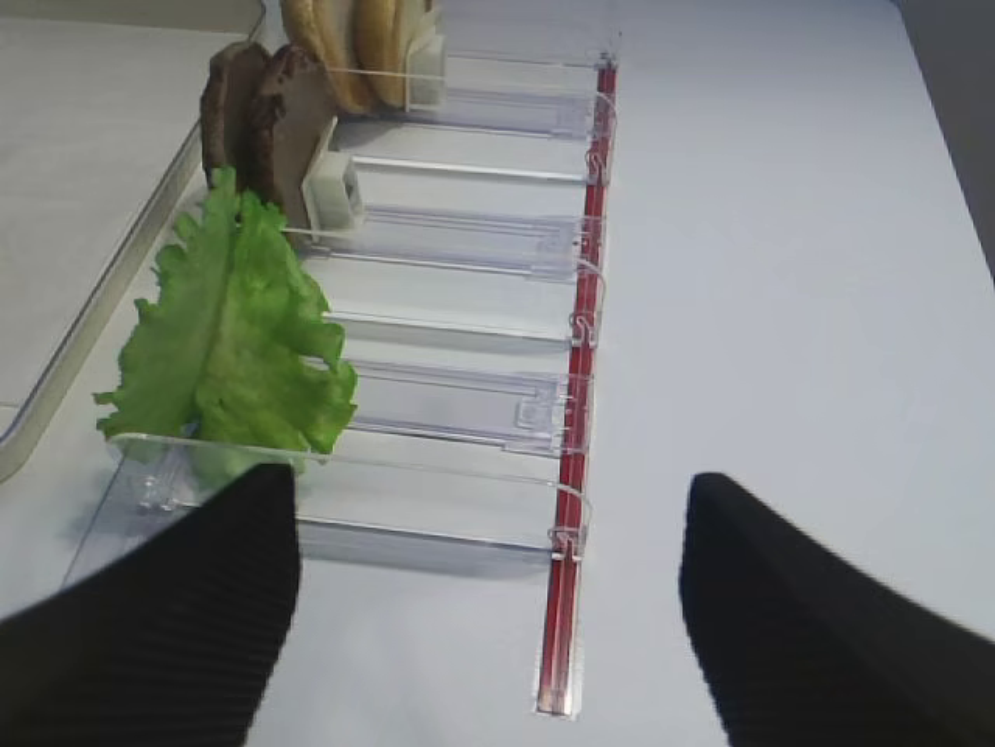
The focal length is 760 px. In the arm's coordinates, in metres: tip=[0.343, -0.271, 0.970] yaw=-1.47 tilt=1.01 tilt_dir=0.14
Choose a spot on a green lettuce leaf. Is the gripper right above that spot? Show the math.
Green lettuce leaf: pixel (235, 341)
Going straight down, the gripper lands at: (527, 722)
Error right in the picture ≈ -0.106 m
Error up in the picture ≈ 0.118 m
Picture right, in the arm's axes = (cos(yaw), sin(yaw)) = (cos(-1.47), sin(-1.47)) = (0.101, -0.995)
Picture up, in the arm's axes = (-sin(yaw), cos(yaw)) = (0.995, 0.101)
Move = error right × picture right + error up × picture up = -0.106 × (0.101, -0.995) + 0.118 × (0.995, 0.101) = (0.107, 0.117) m
New position = tip + move = (0.343, -0.271) + (0.107, 0.117) = (0.450, -0.154) m
Length of the move = √(0.107² + 0.117²) = 0.159 m
Lined up (within 0.02 m)? 0.159 ≥ 0.02, so no
